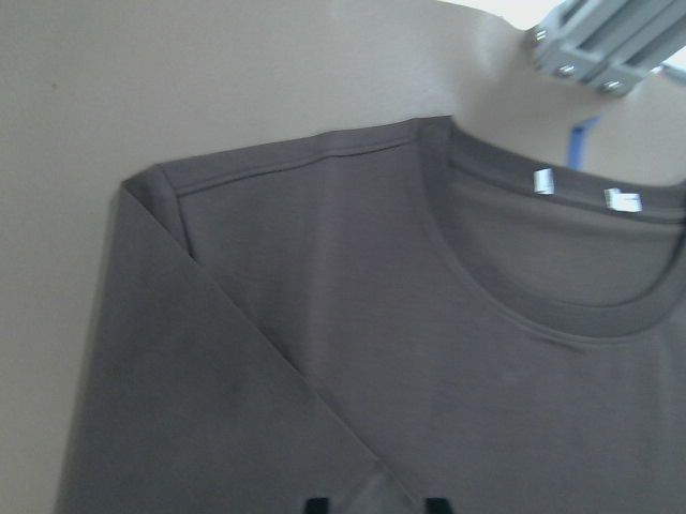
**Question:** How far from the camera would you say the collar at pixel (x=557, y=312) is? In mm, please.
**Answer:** 271 millimeters

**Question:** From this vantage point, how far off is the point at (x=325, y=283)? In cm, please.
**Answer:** 24.1 centimeters

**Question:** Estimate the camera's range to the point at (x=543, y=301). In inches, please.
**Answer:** 10.6 inches

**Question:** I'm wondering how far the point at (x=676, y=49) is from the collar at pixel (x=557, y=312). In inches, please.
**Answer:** 6.2 inches

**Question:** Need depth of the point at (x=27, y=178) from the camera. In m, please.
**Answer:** 0.218 meters

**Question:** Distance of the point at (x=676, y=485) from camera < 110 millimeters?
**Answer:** no

